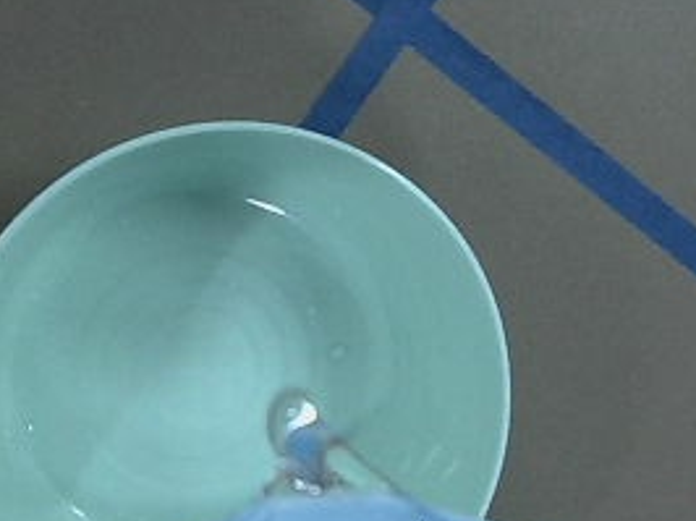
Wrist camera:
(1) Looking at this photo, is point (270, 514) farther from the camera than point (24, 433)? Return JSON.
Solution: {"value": false}
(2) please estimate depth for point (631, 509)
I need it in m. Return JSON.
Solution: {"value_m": 0.324}
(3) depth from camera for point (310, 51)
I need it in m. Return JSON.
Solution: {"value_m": 0.284}
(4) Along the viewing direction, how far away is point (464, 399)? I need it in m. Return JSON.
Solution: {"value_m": 0.270}
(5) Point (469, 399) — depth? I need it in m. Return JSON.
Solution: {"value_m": 0.269}
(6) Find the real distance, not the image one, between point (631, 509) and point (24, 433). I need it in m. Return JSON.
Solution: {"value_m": 0.159}
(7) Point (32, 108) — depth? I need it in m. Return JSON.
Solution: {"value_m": 0.267}
